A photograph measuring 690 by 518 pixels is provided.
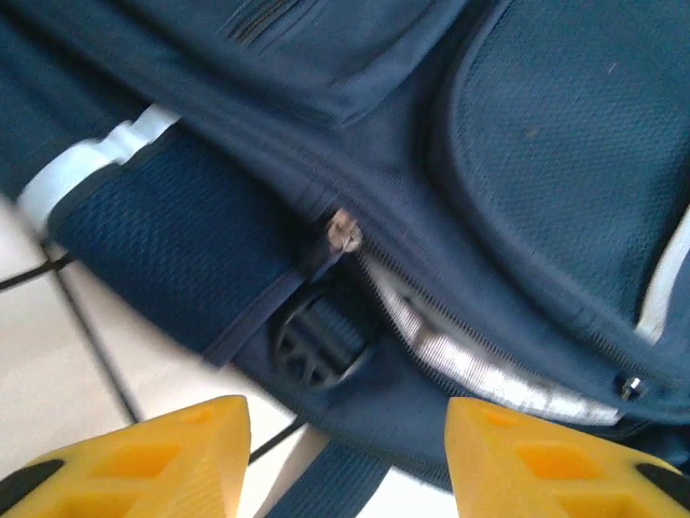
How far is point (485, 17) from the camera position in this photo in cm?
14.5

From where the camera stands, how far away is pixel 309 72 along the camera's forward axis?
0.13 metres

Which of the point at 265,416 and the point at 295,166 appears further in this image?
the point at 265,416

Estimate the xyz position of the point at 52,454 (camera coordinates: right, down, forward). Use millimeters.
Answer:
(-46, 31, 67)

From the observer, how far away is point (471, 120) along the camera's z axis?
0.14 metres

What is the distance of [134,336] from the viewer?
157mm

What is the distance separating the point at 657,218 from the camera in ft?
0.50

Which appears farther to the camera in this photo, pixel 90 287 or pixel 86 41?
pixel 90 287

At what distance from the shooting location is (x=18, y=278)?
0.15 m

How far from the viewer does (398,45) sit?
0.457 ft

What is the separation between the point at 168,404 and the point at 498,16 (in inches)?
7.05

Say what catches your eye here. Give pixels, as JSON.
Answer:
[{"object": "black buckle", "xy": [318, 345]}]

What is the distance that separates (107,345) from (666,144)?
0.22 meters

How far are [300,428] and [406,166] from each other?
105 millimetres

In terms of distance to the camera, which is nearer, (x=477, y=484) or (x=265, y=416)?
(x=477, y=484)

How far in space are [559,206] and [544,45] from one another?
0.06m

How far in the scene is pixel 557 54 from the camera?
5.94 inches

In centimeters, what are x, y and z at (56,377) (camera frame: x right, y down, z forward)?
(-9.8, 3.9, 14.4)
